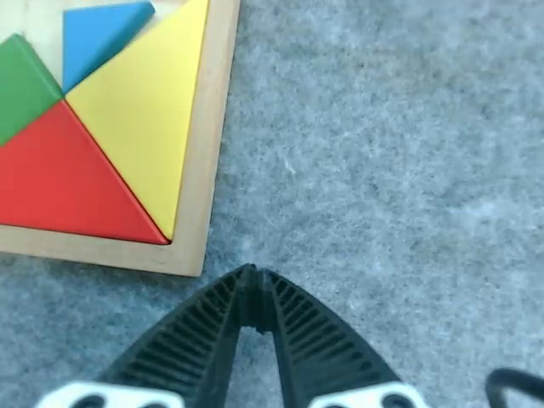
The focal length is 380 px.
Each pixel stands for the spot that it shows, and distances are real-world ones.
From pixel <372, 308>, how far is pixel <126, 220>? approx. 9.0 centimetres
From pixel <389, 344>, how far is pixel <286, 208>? approx. 5.8 centimetres
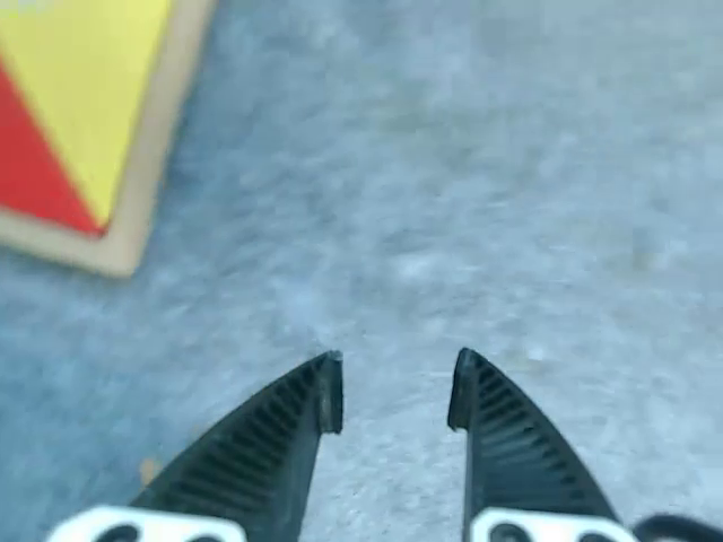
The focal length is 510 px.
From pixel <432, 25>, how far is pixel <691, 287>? approx. 14.0 centimetres
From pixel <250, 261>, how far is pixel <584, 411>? approx. 14.1 centimetres
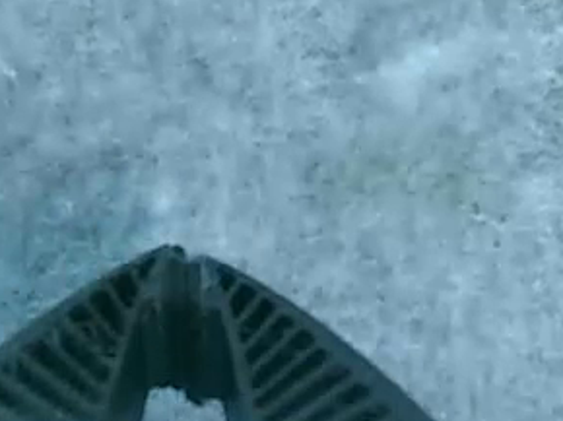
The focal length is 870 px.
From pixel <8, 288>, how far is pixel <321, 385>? approx. 6.2 centimetres
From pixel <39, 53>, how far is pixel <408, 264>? approx. 6.8 centimetres
